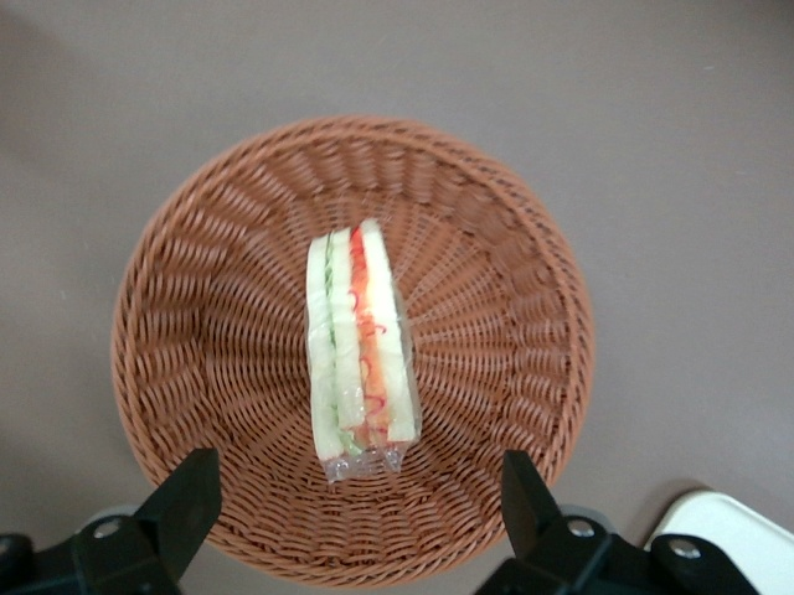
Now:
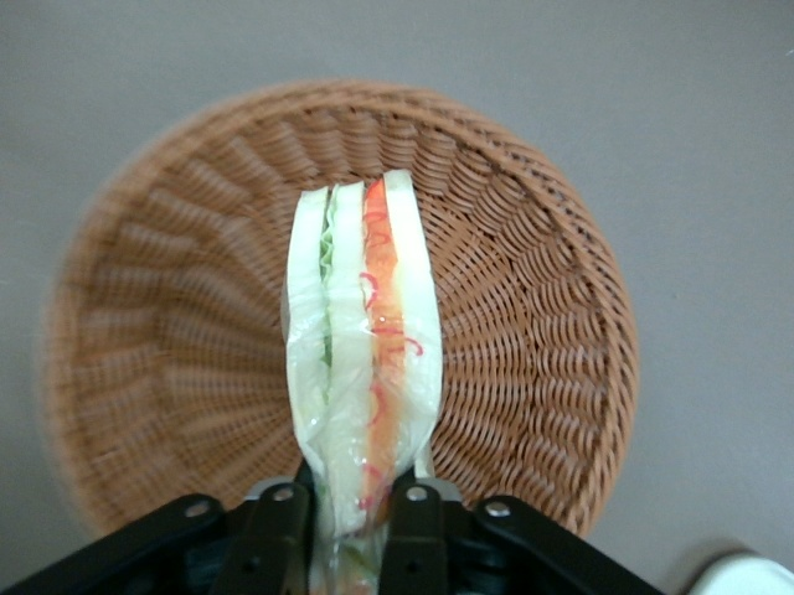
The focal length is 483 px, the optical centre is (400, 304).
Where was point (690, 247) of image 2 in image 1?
[637, 234]
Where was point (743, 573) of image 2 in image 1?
[703, 506]
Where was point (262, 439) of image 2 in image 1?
[287, 415]
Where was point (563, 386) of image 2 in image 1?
[536, 354]
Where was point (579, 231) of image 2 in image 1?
[539, 225]
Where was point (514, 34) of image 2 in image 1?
[479, 65]
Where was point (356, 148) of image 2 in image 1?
[356, 168]
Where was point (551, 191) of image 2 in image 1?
[514, 195]
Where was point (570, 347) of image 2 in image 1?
[539, 321]
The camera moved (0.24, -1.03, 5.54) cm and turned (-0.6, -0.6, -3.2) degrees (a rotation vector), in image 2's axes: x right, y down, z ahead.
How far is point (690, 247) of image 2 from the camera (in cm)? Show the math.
Same point in image 1: (637, 234)
Lens distortion: small
With the camera's turn undone = (637, 234) rotated by (0.6, 0.6, 3.2) degrees = (647, 242)
Disparity in x = 647 − 690 = -43 px
Pixels from centre = 647 − 400 = 247 px
Depth = (focal length × move right − pixels from centre × move ahead) ÷ disparity = (483 × 0.24 − 247 × 5.54) ÷ (-43) = (115.92 − 1368.38) ÷ (-43) = -1252.46 ÷ (-43) = 29.1 cm
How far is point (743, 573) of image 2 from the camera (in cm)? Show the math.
Same point in image 1: (703, 506)
Lens distortion: small
With the camera's turn undone = (703, 506) rotated by (0.6, 0.6, 3.2) degrees = (697, 518)
Disparity in y = 518 − 573 = -55 px
Pixels from centre = 518 − 304 = 214 px
Depth = (focal length × move down − pixels from centre × move ahead) ÷ disparity = (483 × (-1.03) − 214 × 5.54) ÷ (-55) = (-497.49 − 1185.56) ÷ (-55) = -1683.05 ÷ (-55) = 30.6 cm
